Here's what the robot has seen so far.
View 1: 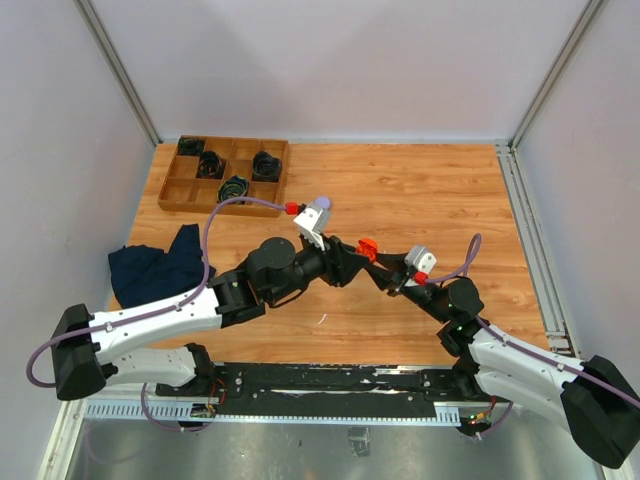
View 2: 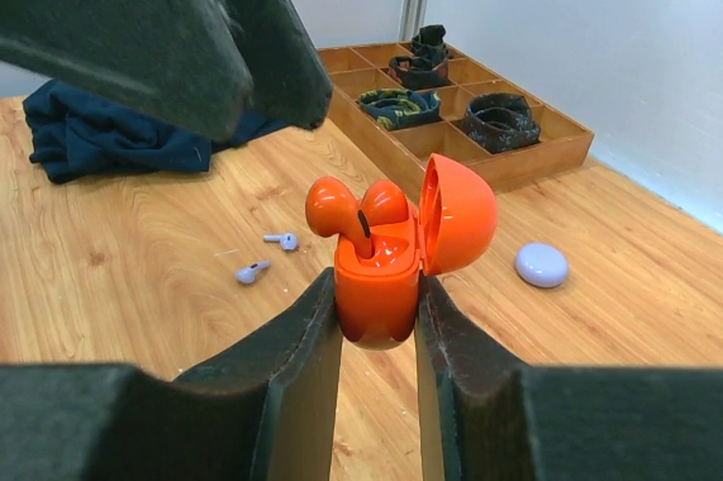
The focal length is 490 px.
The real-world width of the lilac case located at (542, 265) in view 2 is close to 4.8 centimetres.
